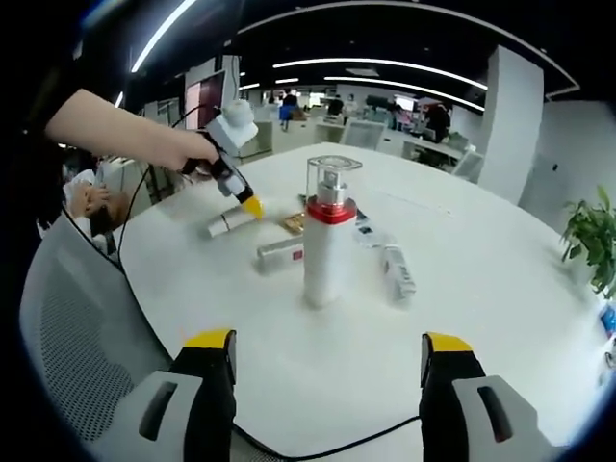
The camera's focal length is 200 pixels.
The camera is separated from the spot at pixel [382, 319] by 22.8 centimeters.
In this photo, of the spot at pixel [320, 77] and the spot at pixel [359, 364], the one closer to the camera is the spot at pixel [359, 364].
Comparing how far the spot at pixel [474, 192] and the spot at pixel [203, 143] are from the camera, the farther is the spot at pixel [474, 192].
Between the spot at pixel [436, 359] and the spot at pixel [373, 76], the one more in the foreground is the spot at pixel [436, 359].
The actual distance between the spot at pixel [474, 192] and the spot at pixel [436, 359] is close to 94.8 centimeters.
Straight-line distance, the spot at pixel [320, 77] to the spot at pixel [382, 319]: 585.9 centimeters.
